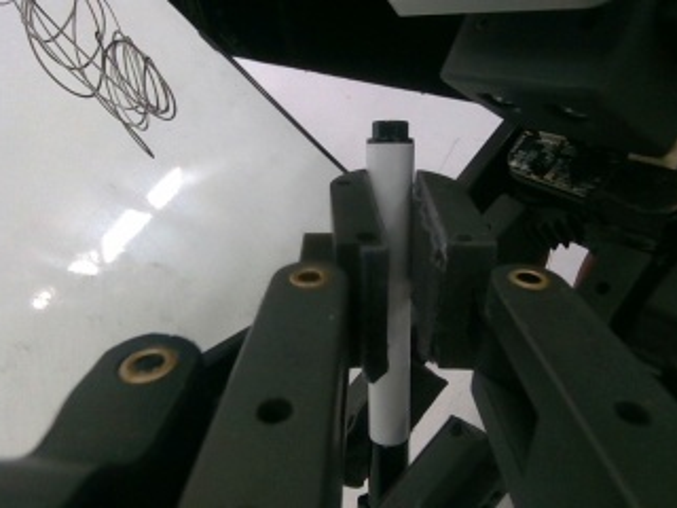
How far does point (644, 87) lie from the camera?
0.250ft

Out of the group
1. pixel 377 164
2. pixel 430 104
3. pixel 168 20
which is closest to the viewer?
pixel 377 164

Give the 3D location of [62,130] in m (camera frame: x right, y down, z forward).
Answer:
(-0.111, -0.050, 0.190)

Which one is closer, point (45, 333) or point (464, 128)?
point (45, 333)

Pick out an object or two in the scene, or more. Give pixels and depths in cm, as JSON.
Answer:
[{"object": "white marker", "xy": [390, 191], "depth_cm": 10.1}]

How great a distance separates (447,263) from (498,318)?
1.4 centimetres

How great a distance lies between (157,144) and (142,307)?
0.075 metres

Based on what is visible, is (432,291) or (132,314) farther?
(132,314)

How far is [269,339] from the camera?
0.064 meters

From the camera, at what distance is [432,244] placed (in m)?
0.088

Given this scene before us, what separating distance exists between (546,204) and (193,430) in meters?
0.102

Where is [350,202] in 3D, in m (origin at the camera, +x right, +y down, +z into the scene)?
(0.003, -0.011, 0.095)

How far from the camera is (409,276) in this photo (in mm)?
105

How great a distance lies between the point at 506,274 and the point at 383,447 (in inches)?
2.40

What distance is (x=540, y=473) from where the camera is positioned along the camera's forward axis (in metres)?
0.060

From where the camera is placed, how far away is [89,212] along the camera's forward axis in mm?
186

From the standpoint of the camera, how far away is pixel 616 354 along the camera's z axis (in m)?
0.058

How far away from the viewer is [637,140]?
8.4 centimetres
